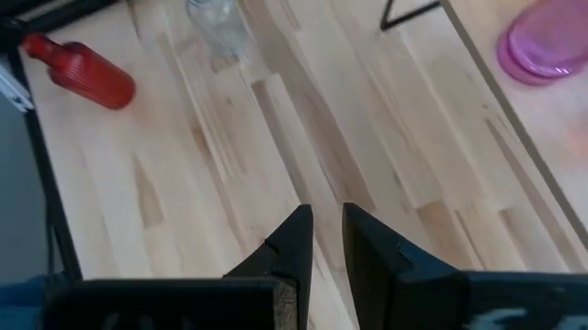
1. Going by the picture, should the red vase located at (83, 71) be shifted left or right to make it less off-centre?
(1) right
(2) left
(1)
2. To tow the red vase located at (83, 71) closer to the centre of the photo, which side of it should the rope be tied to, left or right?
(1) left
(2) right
(2)
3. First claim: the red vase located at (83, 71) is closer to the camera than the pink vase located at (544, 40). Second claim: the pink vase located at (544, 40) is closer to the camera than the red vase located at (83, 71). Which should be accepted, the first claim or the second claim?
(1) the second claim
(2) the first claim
(1)
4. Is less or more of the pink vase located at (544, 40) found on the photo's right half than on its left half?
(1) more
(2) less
(1)
